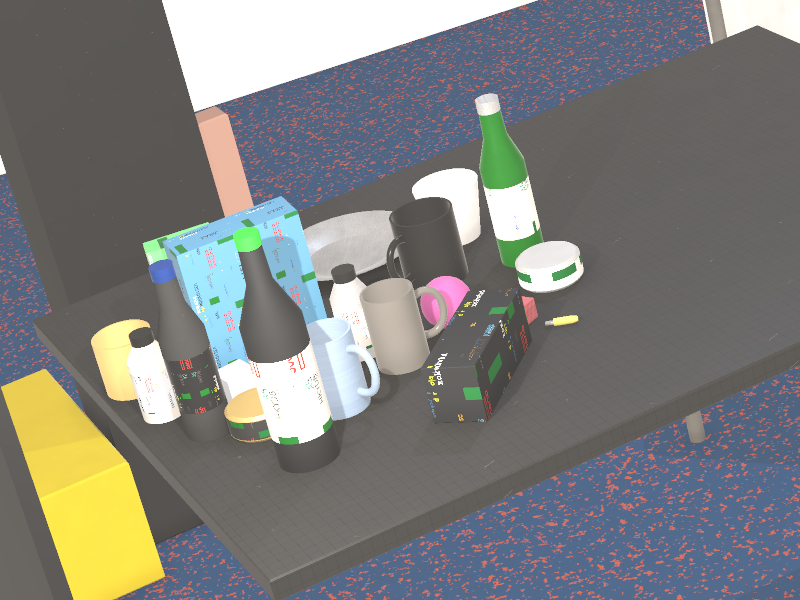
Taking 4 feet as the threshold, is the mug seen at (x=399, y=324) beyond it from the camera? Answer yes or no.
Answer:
yes
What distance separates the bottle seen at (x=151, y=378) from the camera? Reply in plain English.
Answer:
That's 10.8 feet.
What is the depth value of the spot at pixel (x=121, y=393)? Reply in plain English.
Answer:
Maybe 11.2 feet.
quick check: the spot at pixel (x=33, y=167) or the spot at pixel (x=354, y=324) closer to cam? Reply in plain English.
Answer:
The spot at pixel (x=354, y=324) is closest.
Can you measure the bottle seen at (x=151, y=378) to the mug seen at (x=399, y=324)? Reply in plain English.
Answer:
Around 1.0 feet, point to point.
